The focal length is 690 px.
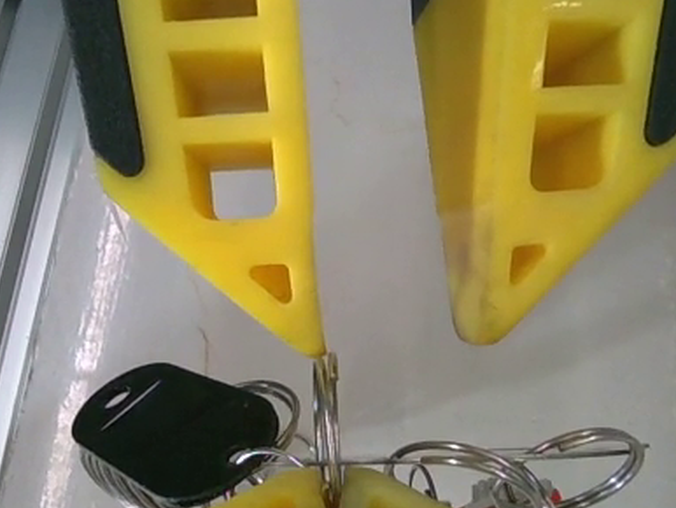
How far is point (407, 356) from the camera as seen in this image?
263 millimetres

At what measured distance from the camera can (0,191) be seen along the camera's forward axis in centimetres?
27.7

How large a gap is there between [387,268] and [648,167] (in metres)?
0.186

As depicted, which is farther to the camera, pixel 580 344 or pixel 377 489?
pixel 580 344

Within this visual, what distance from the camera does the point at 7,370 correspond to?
256 millimetres

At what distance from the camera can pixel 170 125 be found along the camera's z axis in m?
0.081

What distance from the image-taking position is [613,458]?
25.6cm

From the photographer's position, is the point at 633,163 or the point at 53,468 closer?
the point at 633,163

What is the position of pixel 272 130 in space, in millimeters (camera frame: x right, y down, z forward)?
(-8, -15, 82)

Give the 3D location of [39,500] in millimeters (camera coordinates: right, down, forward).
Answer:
(-107, 88, 242)

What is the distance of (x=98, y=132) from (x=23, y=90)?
0.243 meters

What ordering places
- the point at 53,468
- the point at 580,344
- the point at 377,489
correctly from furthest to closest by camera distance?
the point at 580,344 → the point at 53,468 → the point at 377,489

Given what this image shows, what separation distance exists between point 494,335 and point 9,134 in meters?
0.255

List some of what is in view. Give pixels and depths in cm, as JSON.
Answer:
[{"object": "black-headed key", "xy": [167, 428], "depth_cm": 11.4}]

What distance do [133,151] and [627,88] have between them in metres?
0.061

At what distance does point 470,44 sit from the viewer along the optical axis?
93mm

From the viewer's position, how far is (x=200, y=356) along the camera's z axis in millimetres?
260

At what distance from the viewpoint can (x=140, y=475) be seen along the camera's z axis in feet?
0.346
